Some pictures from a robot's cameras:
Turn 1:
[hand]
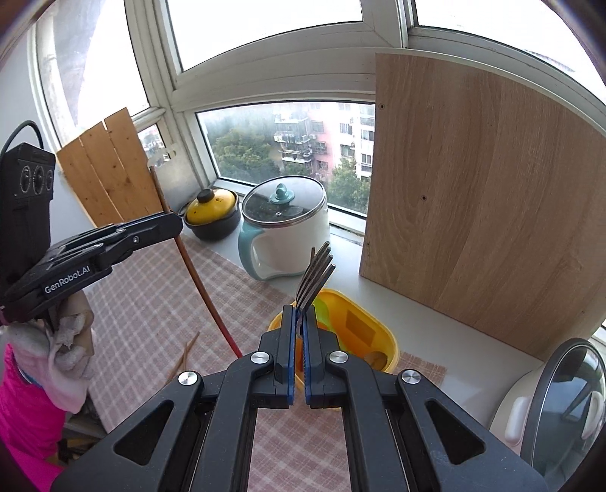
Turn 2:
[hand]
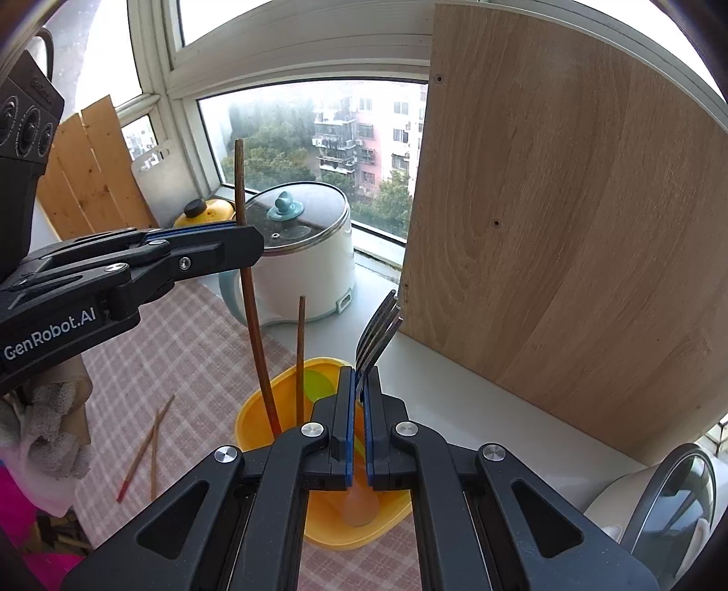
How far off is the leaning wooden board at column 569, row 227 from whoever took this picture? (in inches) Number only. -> 7.3
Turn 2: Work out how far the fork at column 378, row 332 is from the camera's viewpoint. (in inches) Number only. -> 4.7
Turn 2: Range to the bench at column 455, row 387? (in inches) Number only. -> 13.6
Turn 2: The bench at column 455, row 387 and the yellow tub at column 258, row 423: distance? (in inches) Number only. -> 10.0
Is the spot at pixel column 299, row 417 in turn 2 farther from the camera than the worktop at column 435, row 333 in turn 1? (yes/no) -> No
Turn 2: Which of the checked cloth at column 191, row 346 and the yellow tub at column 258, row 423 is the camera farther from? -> checked cloth
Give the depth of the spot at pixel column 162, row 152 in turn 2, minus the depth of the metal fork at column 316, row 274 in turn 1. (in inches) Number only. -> 16.0
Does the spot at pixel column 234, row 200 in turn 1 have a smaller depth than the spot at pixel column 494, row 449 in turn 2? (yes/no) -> No
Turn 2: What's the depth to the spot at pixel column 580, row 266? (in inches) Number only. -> 7.7
